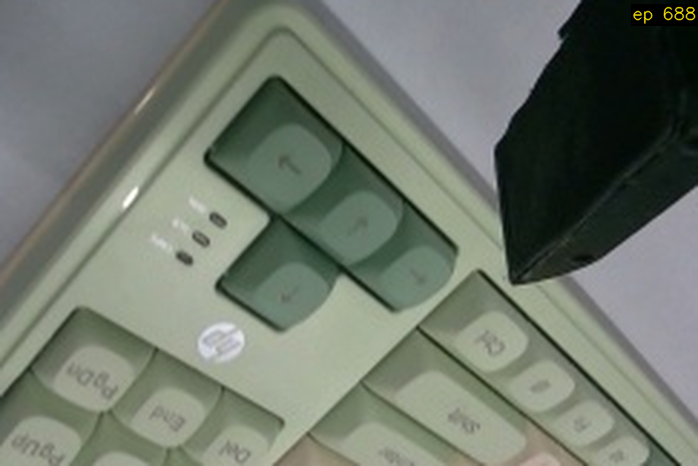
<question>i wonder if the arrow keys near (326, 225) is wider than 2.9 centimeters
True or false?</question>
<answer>False</answer>
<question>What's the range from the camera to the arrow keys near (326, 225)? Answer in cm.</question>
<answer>11.8</answer>
